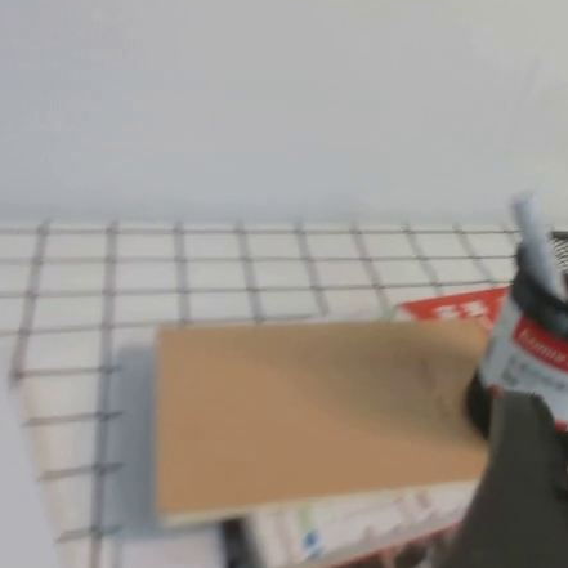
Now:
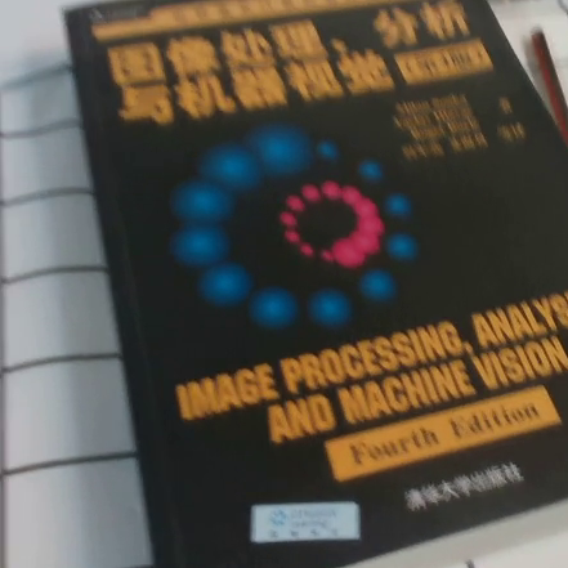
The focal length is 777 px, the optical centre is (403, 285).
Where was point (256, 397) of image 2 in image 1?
out of view
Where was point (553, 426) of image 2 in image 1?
out of view
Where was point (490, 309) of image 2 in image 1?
out of view
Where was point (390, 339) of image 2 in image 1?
out of view
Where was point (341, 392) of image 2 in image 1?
out of view
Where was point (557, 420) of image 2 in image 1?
out of view
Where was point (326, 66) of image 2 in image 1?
out of view
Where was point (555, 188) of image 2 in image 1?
out of view
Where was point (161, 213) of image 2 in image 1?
out of view
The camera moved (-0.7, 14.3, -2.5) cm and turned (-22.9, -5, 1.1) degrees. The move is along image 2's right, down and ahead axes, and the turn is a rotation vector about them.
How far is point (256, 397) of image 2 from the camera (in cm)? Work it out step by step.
In image 1: out of view, so can't triangulate
Depth by eye ~ 25.1 cm
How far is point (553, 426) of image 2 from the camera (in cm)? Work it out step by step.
In image 1: out of view, so can't triangulate
Depth by eye ~ 25.4 cm
